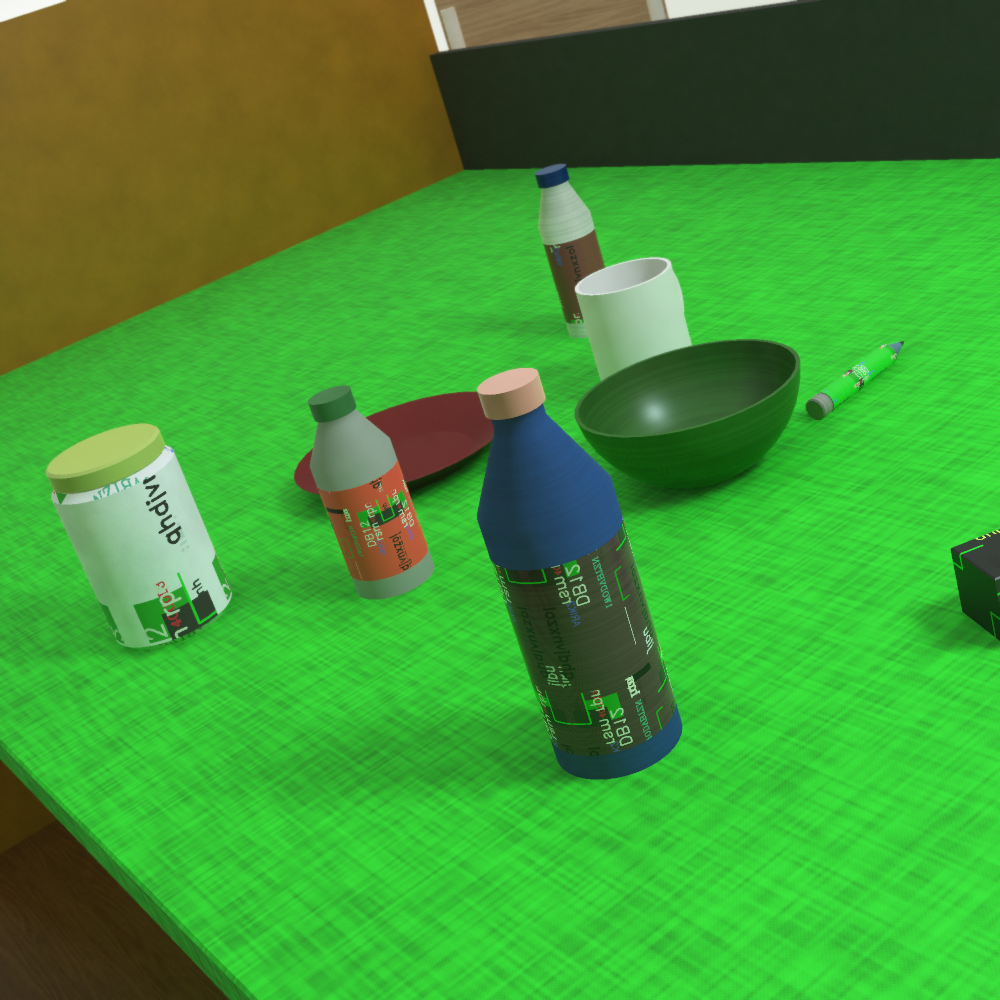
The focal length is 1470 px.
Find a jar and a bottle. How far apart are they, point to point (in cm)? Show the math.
Jar: pixel (139, 536), depth ≈ 100.3 cm
Bottle: pixel (366, 499), depth ≈ 97.8 cm
Difference across the image ≈ 16.0 cm
Depth difference = 100.3 − 97.8 = 2.5 cm
Total distance = √(difference across the image² + depth difference²) = √(16.0² + 2.5²) = 16.2 cm
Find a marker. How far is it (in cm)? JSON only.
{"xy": [852, 380], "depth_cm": 107.8}
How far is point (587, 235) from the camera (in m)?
1.359
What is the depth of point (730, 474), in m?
1.001
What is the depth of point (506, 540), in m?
0.695
